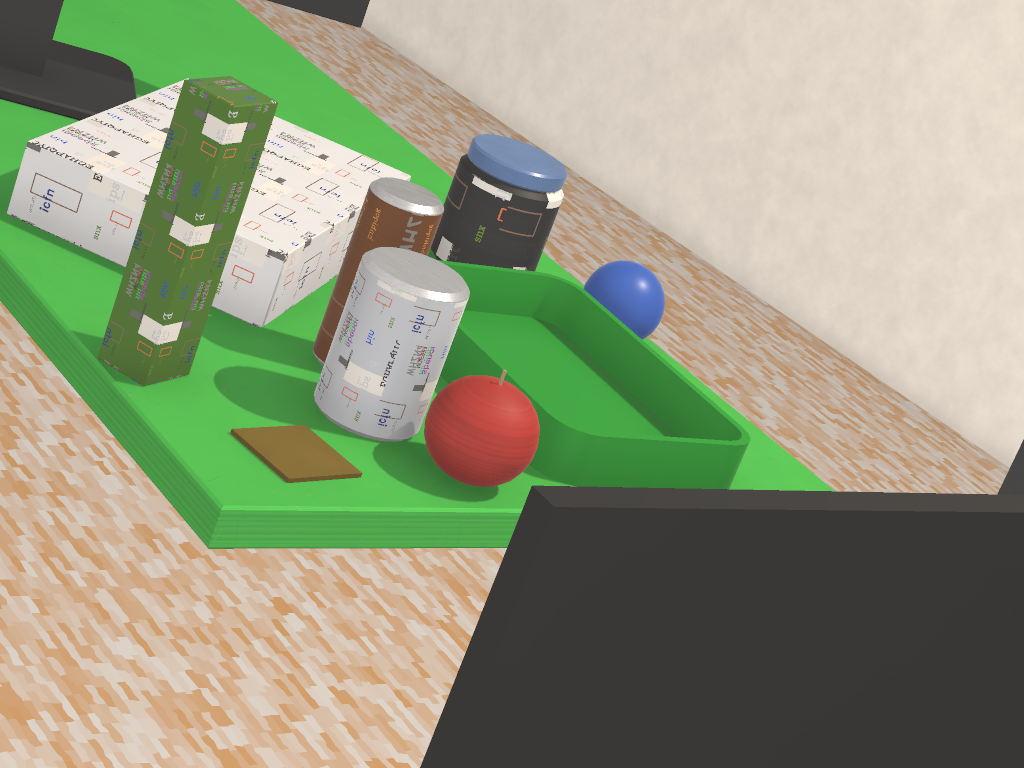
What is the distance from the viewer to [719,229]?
510.2cm

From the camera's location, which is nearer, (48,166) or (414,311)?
(414,311)

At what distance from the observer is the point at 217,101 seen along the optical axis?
142.3 cm

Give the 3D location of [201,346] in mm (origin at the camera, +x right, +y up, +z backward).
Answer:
(-208, 25, -1576)

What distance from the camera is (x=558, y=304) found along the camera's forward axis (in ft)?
6.052

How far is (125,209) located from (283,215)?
0.117 metres

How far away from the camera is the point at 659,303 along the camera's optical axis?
1843 mm

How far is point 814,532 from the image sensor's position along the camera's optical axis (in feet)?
4.105

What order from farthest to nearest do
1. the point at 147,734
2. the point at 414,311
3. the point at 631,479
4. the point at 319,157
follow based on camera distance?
the point at 147,734 > the point at 319,157 > the point at 631,479 > the point at 414,311

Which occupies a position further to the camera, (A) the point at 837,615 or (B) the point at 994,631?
(B) the point at 994,631

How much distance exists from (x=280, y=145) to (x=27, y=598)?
118.7cm

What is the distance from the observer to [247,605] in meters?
3.033

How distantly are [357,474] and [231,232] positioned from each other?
0.173 m

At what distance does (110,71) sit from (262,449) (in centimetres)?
66.9

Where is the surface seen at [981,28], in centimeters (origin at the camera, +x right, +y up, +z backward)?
(92.3, 69.9, -462.0)

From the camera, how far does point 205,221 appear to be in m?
1.453

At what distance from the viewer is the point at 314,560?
3.212 m
